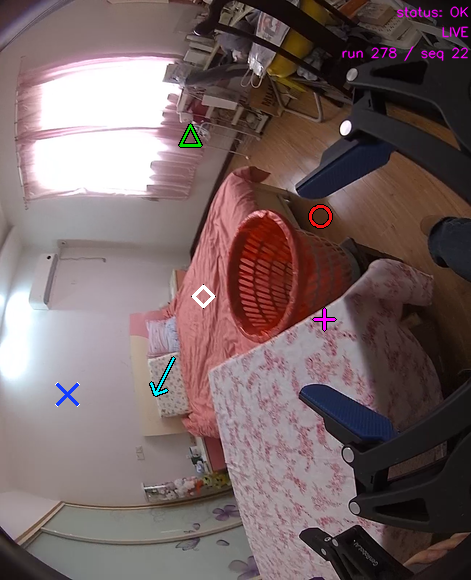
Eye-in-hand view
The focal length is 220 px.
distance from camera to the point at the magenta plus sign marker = 28 centimetres
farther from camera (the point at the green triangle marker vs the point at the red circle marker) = the point at the green triangle marker
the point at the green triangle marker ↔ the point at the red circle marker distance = 164 centimetres
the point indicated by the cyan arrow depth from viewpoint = 203 centimetres
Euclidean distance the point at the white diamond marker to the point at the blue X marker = 201 centimetres
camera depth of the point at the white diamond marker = 159 centimetres
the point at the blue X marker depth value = 176 centimetres
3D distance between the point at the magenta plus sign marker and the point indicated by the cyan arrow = 225 centimetres
